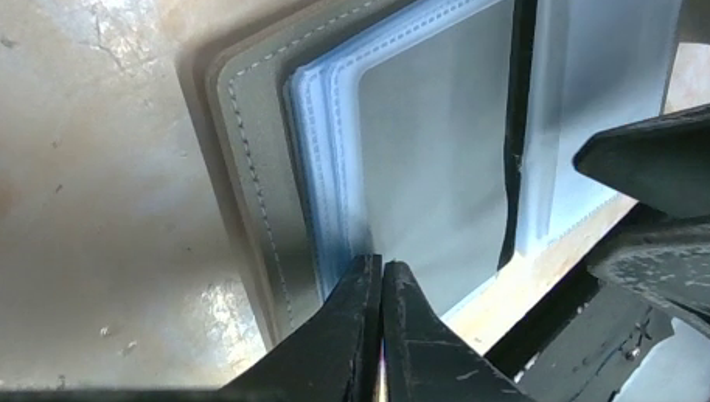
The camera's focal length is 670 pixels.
Relative to the camera, the spot at pixel column 617, row 55 sits at a depth of 17.8 cm.
The depth of the spot at pixel column 485, row 140 is 16.0 cm.
The distance from the spot at pixel column 33, row 84 to the spot at pixel column 435, row 204 is 9.2 cm.
